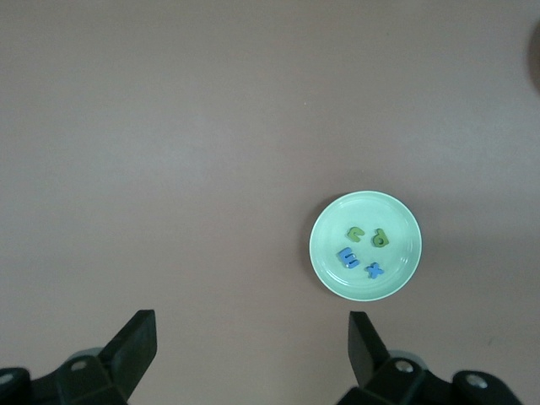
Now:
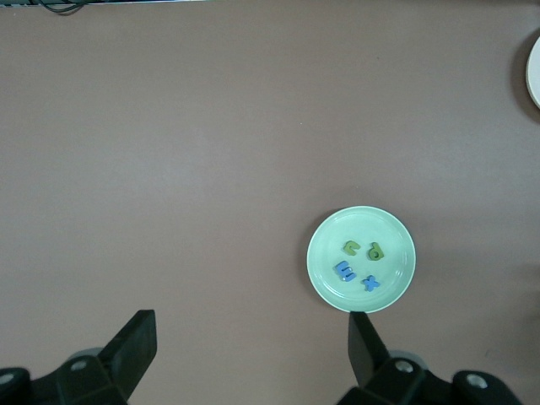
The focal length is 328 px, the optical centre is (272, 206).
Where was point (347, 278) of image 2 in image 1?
[350, 264]
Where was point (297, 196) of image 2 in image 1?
[300, 180]
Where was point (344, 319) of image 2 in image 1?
[347, 309]
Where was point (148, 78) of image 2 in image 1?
[143, 54]
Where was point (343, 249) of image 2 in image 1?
[347, 235]
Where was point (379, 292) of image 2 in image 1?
[383, 279]
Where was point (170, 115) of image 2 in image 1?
[167, 93]
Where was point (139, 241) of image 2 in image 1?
[136, 226]
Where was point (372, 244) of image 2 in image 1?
[377, 230]
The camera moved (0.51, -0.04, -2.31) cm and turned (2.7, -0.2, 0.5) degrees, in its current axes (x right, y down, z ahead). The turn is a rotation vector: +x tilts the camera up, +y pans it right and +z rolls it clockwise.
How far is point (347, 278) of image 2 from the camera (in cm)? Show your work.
Same point in image 1: (350, 264)
Lens distortion: small
Without the rotation = (350, 264) rotated by (-2.7, 0.2, -0.5) degrees = (353, 279)
Shift in x = 353 − 347 = 6 px, too small to triangulate
Depth ≈ 61.7 cm
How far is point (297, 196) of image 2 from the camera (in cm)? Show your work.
Same point in image 1: (300, 180)
Lens distortion: small
Without the rotation = (300, 180) rotated by (-2.7, 0.2, -0.5) degrees = (301, 195)
Shift in x = 301 − 297 = 4 px, too small to triangulate
Depth ≈ 62.2 cm
